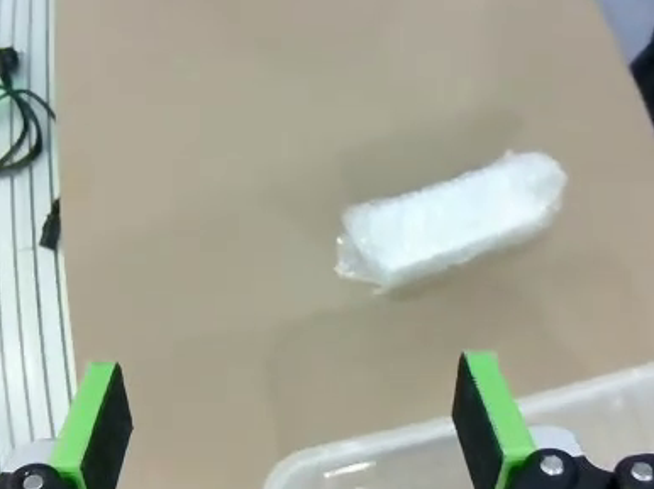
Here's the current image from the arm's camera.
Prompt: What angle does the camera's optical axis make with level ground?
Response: 75 degrees.

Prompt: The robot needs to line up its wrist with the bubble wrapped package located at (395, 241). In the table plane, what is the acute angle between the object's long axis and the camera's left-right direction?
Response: 17 degrees.

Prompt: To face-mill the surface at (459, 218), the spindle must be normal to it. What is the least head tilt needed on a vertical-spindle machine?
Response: 3 degrees.

